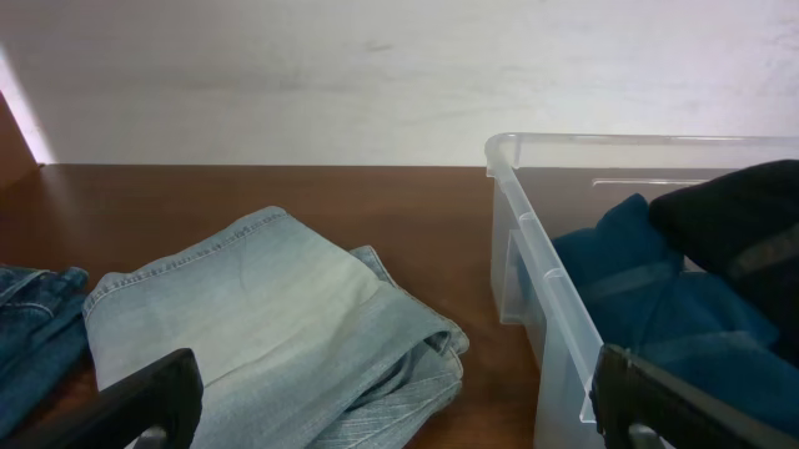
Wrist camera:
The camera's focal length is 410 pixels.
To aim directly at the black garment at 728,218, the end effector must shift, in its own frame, down.
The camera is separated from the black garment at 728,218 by 10.6in.
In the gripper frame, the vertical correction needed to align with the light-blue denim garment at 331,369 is 4.5in down.
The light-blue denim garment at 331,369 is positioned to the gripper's left.
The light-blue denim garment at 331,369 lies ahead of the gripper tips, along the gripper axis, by 4.4in.
